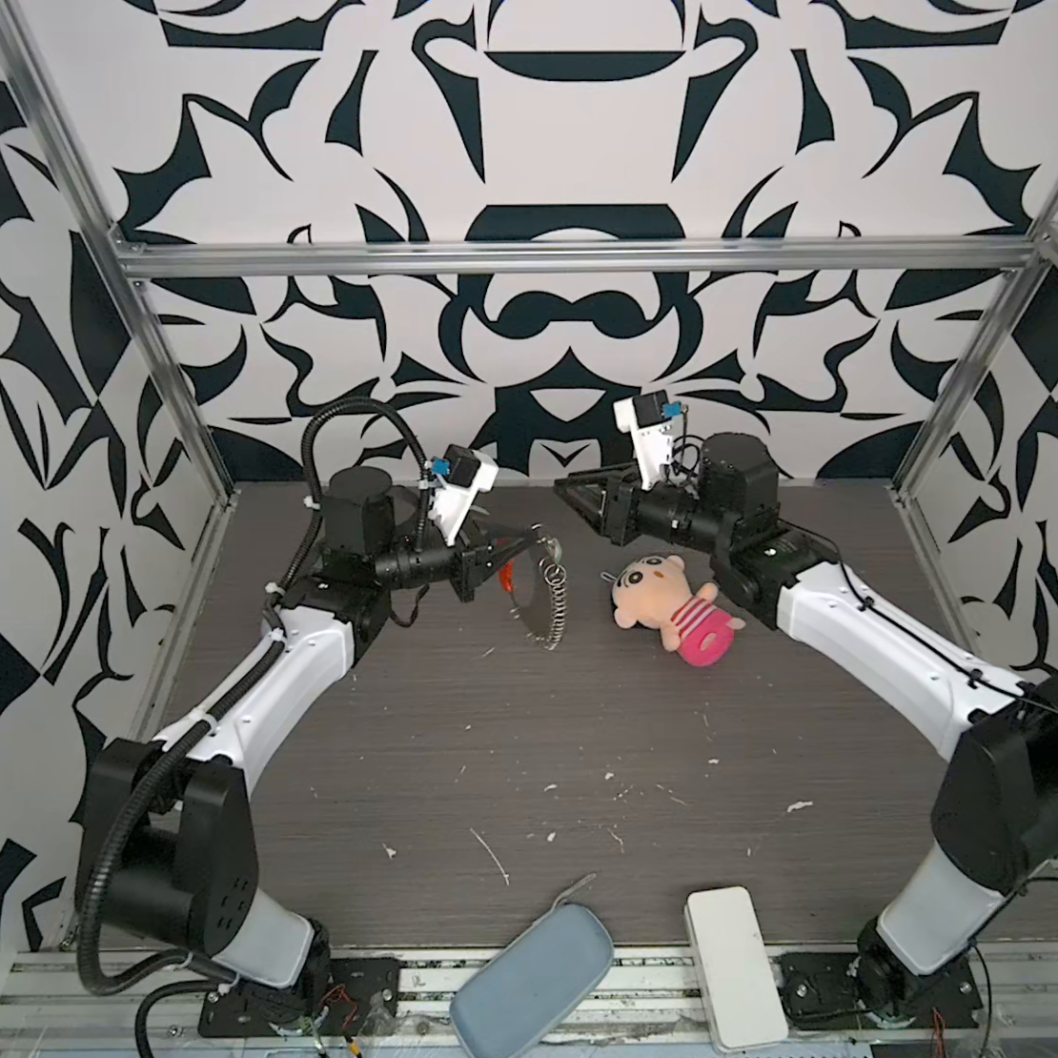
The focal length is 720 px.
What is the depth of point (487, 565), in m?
0.763
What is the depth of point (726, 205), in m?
0.931
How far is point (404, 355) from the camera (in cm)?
110.5
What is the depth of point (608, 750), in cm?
94.0
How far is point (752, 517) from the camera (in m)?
0.643
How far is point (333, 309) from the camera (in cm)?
104.0
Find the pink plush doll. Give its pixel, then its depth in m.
(652, 591), 1.004 m
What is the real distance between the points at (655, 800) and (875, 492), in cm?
71.5
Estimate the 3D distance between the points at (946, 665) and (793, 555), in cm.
15.6
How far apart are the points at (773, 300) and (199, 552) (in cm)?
99.4
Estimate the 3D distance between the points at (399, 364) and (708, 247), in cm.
47.8
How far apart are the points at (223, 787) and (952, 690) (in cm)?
48.0
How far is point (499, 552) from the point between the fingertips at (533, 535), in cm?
4.1
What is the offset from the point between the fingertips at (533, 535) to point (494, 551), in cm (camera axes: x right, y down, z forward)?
-4.2, 1.8, -0.5
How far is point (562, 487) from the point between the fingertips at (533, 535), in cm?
6.1
